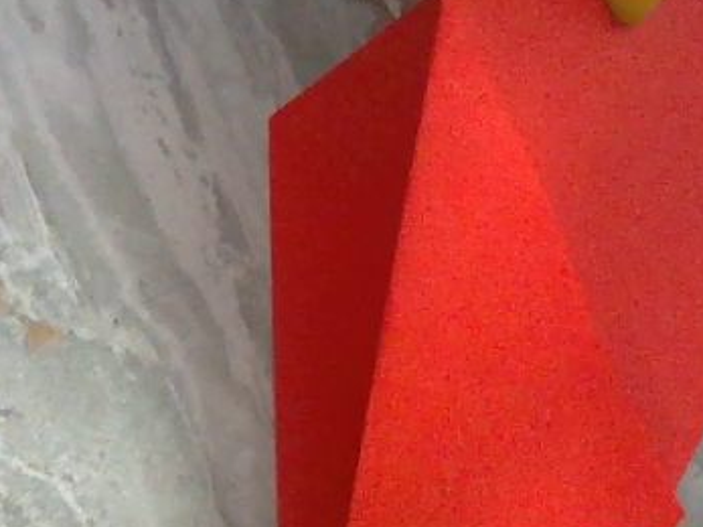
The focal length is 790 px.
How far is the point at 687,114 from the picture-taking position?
0.434 feet

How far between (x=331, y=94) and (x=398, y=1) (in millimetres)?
48

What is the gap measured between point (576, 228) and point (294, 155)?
46 mm

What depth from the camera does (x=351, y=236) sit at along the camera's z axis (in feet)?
0.365

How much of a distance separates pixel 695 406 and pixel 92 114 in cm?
11.6

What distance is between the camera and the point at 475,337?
0.349 feet

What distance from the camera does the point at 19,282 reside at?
0.118 meters

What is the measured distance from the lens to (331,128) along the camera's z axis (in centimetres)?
12.1

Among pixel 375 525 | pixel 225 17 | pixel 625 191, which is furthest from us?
pixel 225 17

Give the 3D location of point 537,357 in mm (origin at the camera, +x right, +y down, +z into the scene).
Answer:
(27, 14, 113)

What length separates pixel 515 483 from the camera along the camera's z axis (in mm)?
111

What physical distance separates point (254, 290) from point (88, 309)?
2.4 centimetres

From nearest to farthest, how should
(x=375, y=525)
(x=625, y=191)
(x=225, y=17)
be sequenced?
1. (x=375, y=525)
2. (x=625, y=191)
3. (x=225, y=17)

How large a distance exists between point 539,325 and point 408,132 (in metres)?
0.034

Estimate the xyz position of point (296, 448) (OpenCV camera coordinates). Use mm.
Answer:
(-8, 27, 115)

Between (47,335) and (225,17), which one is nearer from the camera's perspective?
(47,335)

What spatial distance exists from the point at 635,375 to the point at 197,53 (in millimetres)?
92

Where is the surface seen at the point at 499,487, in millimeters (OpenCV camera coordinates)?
(21, 32, 110)

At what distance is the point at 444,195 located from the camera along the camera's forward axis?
0.339 ft

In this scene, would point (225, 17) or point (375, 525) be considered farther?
point (225, 17)

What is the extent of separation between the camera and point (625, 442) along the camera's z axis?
0.416 ft

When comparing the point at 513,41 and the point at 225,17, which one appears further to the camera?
the point at 225,17

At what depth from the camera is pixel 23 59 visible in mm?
130
